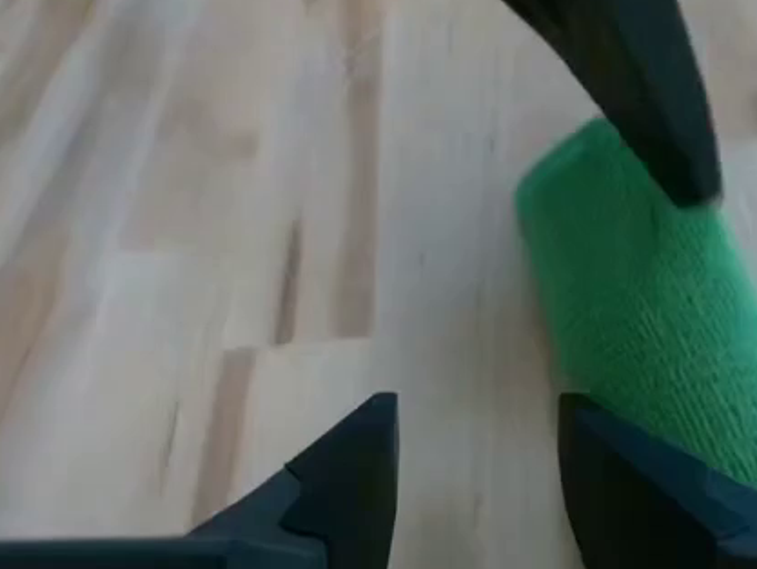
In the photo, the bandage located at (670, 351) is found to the right of the gripper.
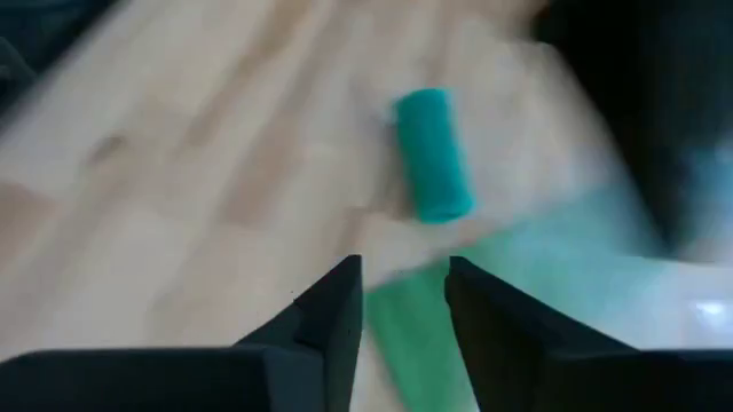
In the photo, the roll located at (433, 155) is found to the right of the gripper.
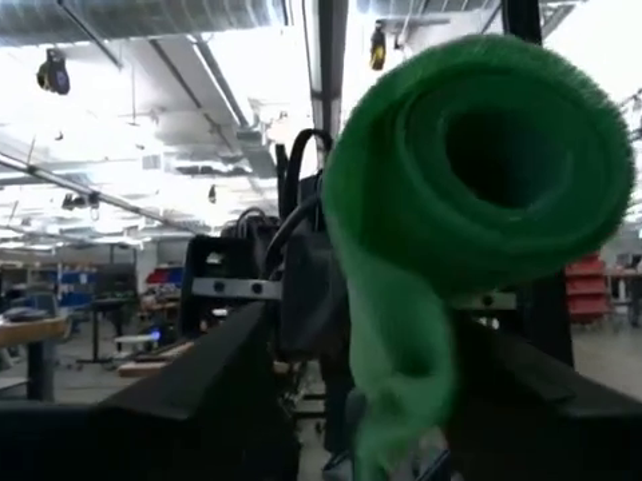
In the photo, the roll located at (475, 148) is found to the right of the gripper.
